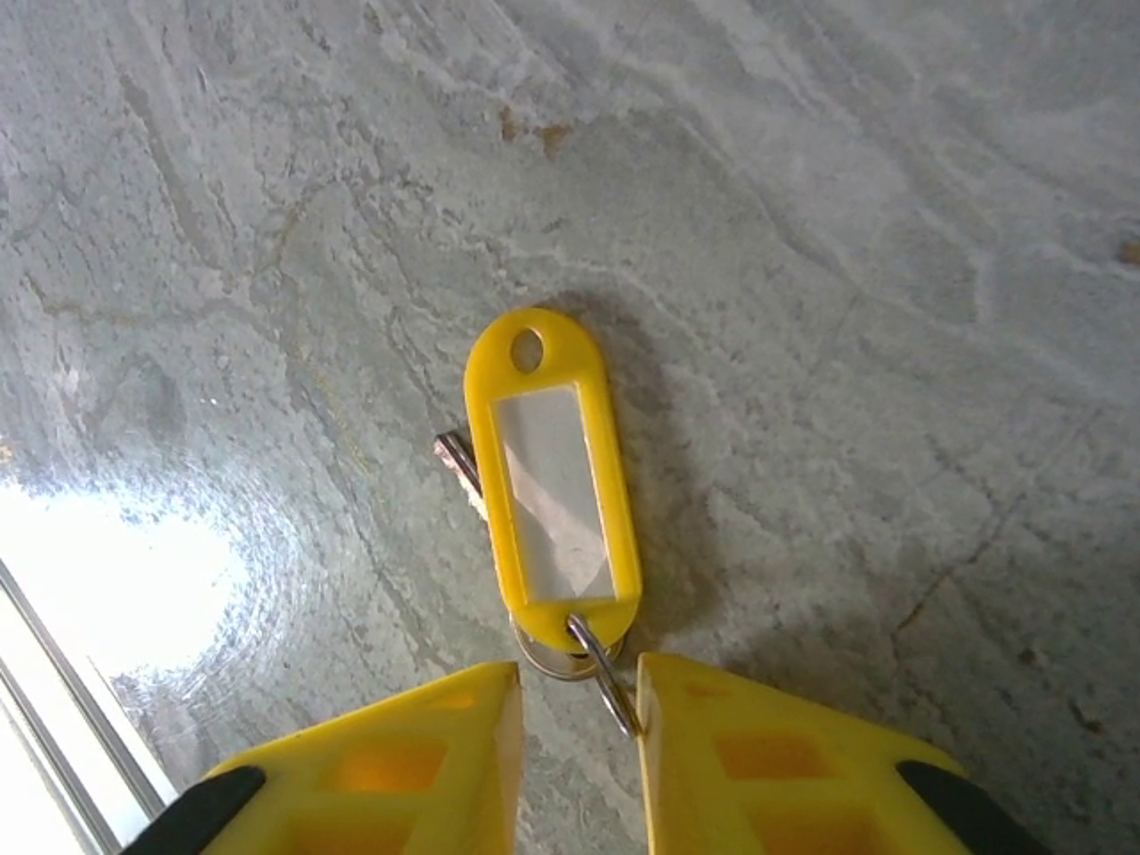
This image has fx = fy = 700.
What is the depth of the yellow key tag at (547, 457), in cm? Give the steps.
True span ≈ 4.2 cm
Endpoints: (521, 309), (575, 611)
Span in the image = √((575 - 521)² + (611 - 309)²) = 307 px
Depth = focal length · true span / span in the image = 700 · 4.2 / 307 = 9.6 cm
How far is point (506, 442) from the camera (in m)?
0.099
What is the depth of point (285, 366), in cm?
12.5
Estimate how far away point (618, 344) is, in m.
0.092
